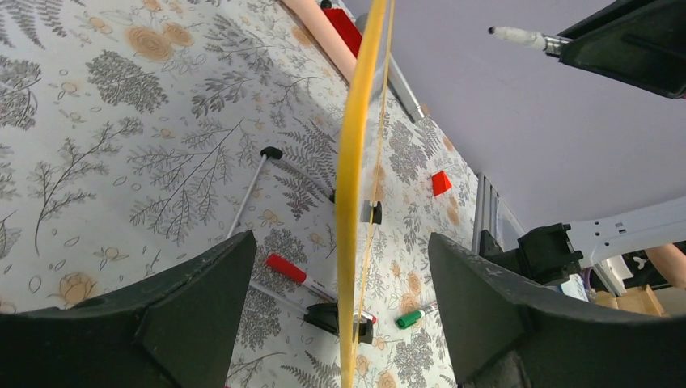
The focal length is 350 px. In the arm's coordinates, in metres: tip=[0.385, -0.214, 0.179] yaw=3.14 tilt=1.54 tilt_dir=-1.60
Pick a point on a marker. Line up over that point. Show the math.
Marker: pixel (406, 321)
Spot straight below the gripper: (188, 329)
Gap right in the picture ≈ 0.244 m
Gap up in the picture ≈ 0.057 m
Picture right, in the arm's axes = (cos(yaw), sin(yaw)) = (cos(3.14), sin(3.14)) = (-1.000, 0.002)
Picture up, in the arm's axes = (-sin(yaw), cos(yaw)) = (-0.002, -1.000)
Move = gap right × picture right + gap up × picture up = 0.244 × (-1.000, 0.002) + 0.057 × (-0.002, -1.000) = (-0.244, -0.057) m
Goal = tip + move = (0.385, -0.214) + (-0.244, -0.057) = (0.141, -0.271) m
Length of the move = √((-0.244)² + (-0.057)²) = 0.251 m
Lined up before the move (within 0.02 m)? 0.251 ≥ 0.02, so no
